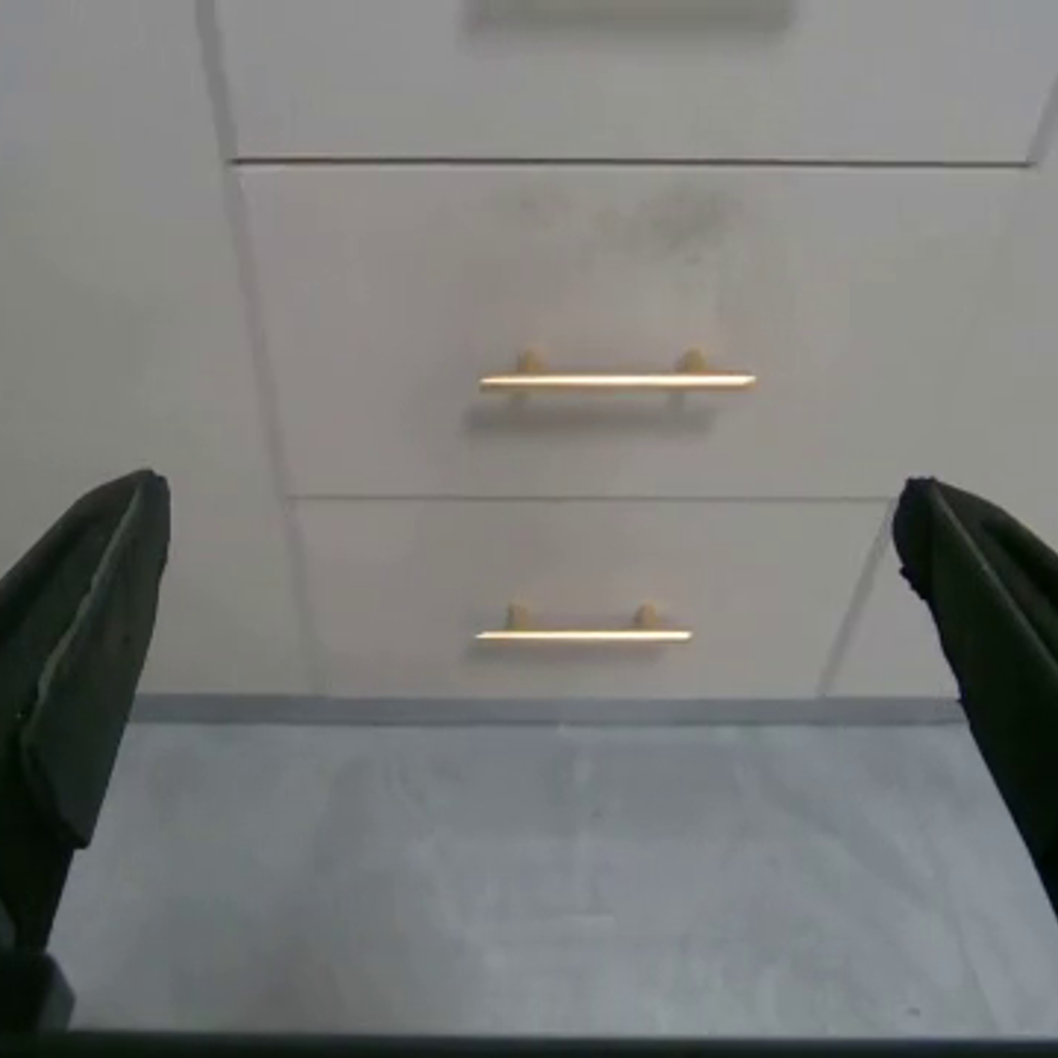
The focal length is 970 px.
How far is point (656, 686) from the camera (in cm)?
82.7
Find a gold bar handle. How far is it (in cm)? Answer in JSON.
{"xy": [527, 380], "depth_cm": 57.5}
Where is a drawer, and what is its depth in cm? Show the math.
Position in the image: (424, 562)
Endpoints: (312, 597), (847, 602)
Span in the image = √((847 − 312)² + (602 − 597)²) = 535 px
Physical span ≈ 40.8 cm
Depth = focal length × physical span / span in the image = 970 × 40.8 / 535 = 74.0 cm
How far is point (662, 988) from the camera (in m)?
0.693
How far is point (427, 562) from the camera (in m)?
0.696
